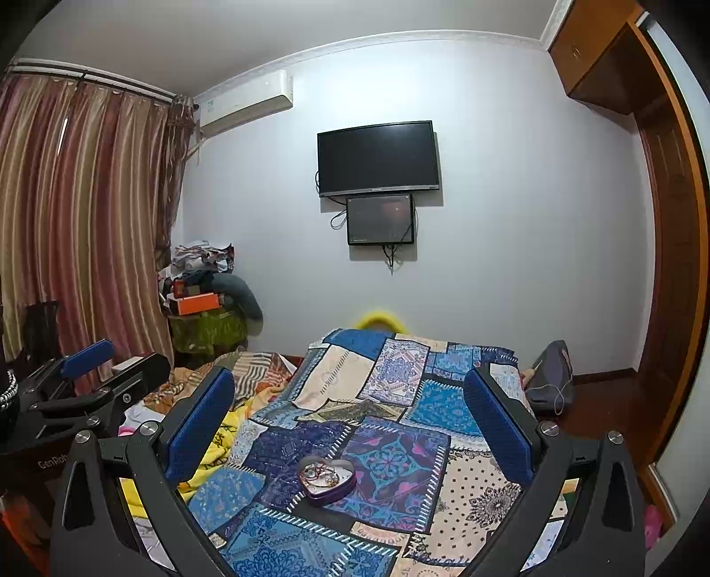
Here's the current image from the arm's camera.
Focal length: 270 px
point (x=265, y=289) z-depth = 1.9 m
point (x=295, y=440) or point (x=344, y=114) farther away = Point (x=344, y=114)
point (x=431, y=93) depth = 1.3 m
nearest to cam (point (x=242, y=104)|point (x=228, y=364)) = Point (x=228, y=364)
